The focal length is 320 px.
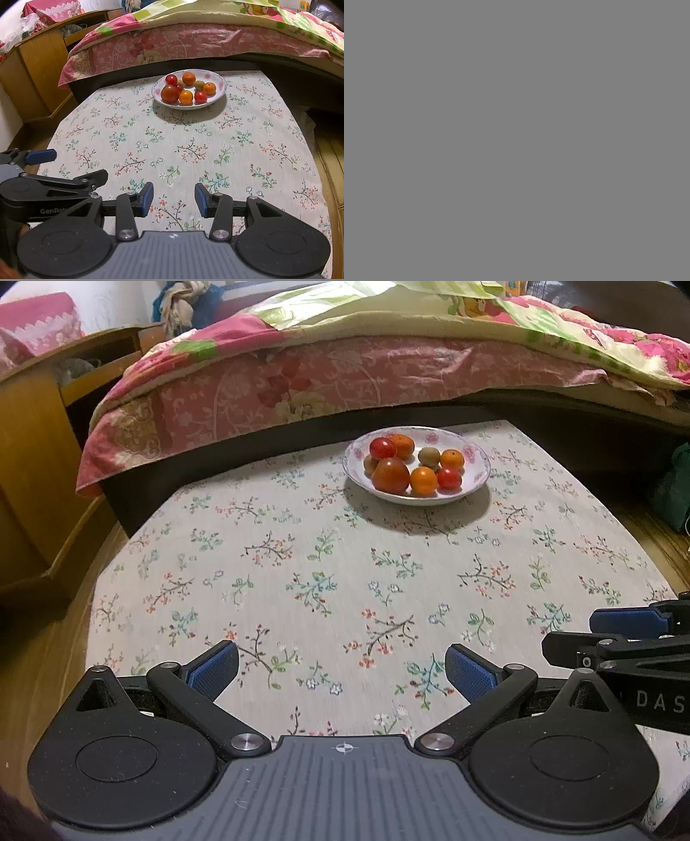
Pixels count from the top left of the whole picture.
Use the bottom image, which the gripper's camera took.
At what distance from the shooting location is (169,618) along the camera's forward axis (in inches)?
11.05

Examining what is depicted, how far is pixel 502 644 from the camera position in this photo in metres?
0.237

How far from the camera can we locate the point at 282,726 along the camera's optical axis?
21.0 centimetres

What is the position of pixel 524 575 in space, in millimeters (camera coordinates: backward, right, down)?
(-279, 175, 3)

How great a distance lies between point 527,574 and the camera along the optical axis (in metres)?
0.280

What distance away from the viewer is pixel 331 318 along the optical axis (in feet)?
1.212

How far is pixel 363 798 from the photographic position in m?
0.046

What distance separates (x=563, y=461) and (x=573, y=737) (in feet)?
2.452

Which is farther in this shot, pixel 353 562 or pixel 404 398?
pixel 404 398

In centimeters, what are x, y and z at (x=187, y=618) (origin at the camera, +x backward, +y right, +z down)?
(-28.0, -14.9, 4.3)

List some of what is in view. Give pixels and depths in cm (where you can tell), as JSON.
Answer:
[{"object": "wooden floor", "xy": [39, 669]}, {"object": "worktop", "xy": [302, 561], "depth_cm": 31.9}, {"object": "pink floral quilt", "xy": [280, 384], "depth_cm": 40.1}]

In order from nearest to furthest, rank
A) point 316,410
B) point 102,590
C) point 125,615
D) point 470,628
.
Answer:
point 470,628 → point 125,615 → point 102,590 → point 316,410

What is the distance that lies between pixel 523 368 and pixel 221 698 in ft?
2.108

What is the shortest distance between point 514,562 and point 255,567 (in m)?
0.261

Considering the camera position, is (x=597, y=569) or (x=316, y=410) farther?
(x=316, y=410)

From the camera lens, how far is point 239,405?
1.332ft

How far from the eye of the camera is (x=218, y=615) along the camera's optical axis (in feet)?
0.921

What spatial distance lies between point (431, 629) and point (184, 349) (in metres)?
0.493
